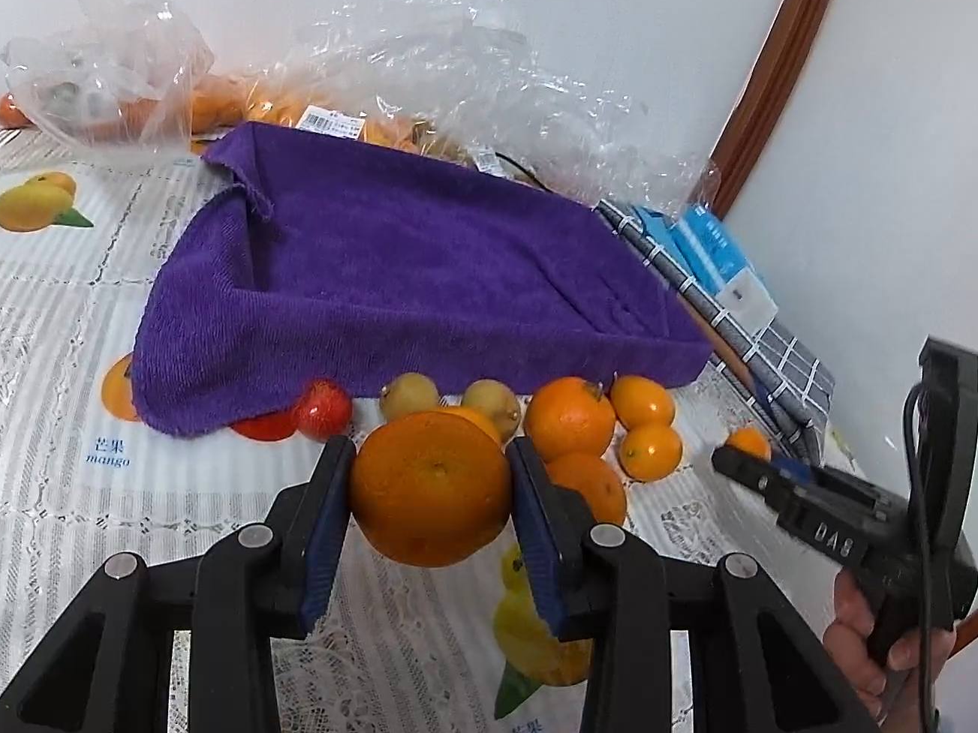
[request] Please state which is bigger in real life, the red fruit at (323, 414) or the large orange at (431, 485).
[reply] The large orange.
[request] The purple cloth at (360, 265) is fixed. To meet it, should the red fruit at (323, 414) go farther from the camera or closer to the camera? Reply with one of those two words.
[reply] Farther.
[request] Horizontally speaking, does the red fruit at (323, 414) need to move left or right to be in the middle of the image?
[reply] Right.
[request] Is the large orange at (431, 485) down or up from the purple cloth at (360, 265), going by the image?
[reply] Down.
[request] would the red fruit at (323, 414) travel farther from the camera or closer to it on its way to the large orange at (431, 485)?
[reply] Closer.
